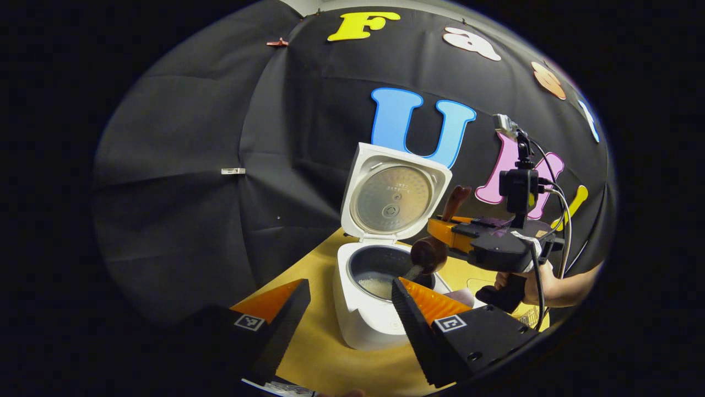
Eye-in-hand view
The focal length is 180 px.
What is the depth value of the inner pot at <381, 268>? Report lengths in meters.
About 0.448 meters.
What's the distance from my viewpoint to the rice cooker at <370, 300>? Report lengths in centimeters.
It's roughly 24.8 centimeters from the lens.
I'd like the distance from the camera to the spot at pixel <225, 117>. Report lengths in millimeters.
Close to 402 millimeters.
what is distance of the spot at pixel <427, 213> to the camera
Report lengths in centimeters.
The depth is 42.2 centimeters.
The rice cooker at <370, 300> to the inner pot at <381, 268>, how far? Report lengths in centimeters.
Best guess: 20.7 centimeters.
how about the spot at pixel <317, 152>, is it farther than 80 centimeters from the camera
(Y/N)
N
